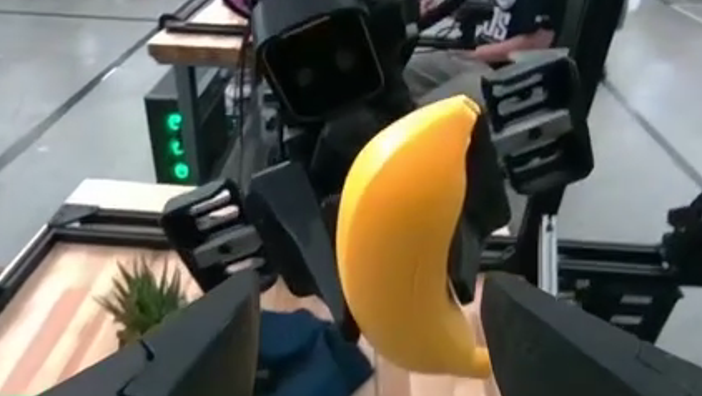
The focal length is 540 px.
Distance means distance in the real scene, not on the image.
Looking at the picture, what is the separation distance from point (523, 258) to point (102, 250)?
2.114 ft

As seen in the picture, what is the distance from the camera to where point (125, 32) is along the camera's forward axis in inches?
187.51

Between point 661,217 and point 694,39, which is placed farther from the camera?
point 694,39

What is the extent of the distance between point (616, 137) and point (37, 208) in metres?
3.245

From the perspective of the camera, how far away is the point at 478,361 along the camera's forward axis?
17.0 cm

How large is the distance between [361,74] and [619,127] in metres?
3.724

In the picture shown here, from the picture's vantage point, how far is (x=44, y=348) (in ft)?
2.133

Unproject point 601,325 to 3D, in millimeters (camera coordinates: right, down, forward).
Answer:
(38, 19, 82)

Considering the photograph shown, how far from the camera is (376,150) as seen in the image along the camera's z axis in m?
0.136

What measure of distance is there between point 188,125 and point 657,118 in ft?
10.335

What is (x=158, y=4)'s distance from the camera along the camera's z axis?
5460 millimetres

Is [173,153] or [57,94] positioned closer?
[173,153]

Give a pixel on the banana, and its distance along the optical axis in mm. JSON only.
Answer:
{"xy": [405, 235], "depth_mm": 141}

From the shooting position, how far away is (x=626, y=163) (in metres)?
3.060

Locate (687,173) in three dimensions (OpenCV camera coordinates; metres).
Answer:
(1.846, -0.132, 3.005)

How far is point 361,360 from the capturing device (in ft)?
2.135

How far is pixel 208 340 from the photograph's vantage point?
73 mm

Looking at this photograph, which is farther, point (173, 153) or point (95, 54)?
point (95, 54)
